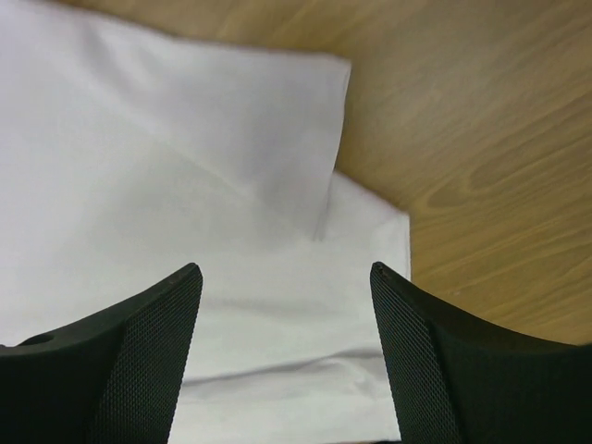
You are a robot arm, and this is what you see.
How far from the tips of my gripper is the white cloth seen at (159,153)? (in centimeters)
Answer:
I'd put it at 9.2cm.
